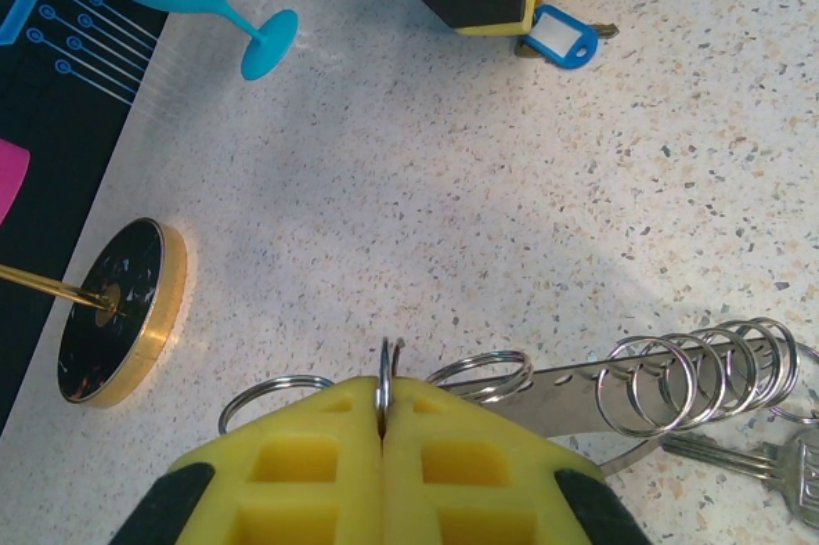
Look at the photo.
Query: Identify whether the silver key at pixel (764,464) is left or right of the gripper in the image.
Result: right
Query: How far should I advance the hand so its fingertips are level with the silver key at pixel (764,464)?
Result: 1.4 inches
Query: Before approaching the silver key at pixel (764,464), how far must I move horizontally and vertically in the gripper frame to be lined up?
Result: 4.2 inches right, 2.3 inches down
